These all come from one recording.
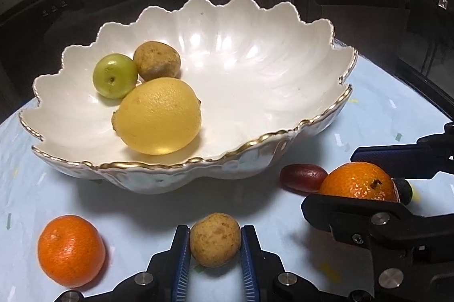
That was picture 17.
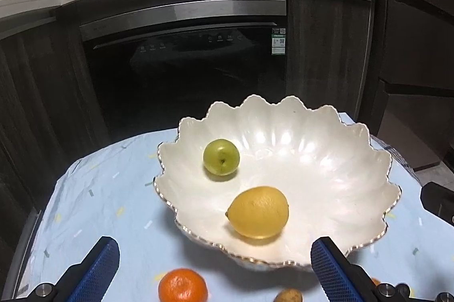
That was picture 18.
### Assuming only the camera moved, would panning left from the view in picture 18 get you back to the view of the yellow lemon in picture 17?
No

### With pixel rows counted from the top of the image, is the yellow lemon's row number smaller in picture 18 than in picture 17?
No

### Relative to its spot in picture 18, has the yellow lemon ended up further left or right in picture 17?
Left

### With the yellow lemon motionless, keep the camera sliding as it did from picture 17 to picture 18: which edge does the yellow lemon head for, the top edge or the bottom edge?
The bottom edge

